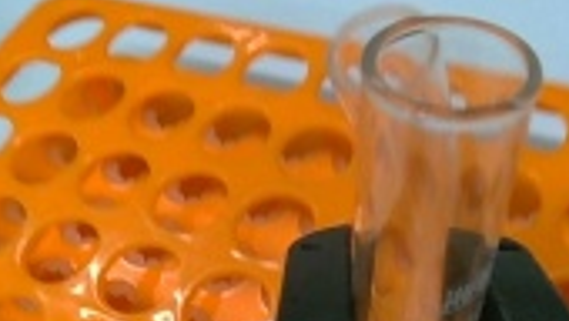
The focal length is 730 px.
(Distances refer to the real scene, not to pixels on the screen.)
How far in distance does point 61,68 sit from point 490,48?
6.40 inches

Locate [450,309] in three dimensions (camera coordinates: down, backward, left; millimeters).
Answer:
(16, -76, -18)

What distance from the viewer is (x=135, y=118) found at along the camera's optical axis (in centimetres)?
19.6

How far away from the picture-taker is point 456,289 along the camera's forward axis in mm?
75

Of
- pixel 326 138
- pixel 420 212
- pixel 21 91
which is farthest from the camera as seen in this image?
pixel 21 91

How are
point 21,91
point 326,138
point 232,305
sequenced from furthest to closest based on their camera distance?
point 21,91 > point 326,138 > point 232,305

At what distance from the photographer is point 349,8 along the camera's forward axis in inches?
11.10

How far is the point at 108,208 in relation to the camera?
0.174 meters

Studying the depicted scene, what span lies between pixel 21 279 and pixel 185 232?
1.50 inches

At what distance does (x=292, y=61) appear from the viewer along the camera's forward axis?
8.44 inches

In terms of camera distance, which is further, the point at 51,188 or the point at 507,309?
the point at 51,188

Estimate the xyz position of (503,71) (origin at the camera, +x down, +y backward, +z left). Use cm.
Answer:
(-0.9, -7.1, -2.1)

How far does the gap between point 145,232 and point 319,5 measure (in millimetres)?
148

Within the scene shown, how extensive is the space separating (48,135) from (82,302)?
55mm

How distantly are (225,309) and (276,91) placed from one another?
0.204ft

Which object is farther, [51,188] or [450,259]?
[51,188]

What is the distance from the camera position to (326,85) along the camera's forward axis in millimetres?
191

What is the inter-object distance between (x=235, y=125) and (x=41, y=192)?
5.1cm

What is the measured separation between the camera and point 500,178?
68 millimetres

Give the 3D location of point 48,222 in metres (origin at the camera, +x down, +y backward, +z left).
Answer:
(0.015, -0.175, 0.056)

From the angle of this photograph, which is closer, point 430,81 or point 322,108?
point 430,81

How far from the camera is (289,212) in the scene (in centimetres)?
16.8

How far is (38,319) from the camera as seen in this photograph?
0.159 meters
